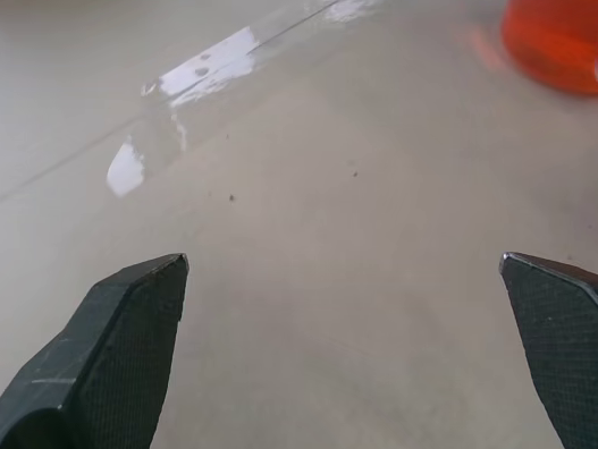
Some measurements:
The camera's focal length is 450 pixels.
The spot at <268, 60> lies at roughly 21.4cm from the camera.
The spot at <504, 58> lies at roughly 21.7cm from the camera.
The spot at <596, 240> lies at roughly 15.9cm from the camera.
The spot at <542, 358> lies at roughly 8.2cm from the camera.
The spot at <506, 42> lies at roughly 22.2cm from the camera.
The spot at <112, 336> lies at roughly 6.4cm from the camera.
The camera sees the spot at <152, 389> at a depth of 7.3cm.
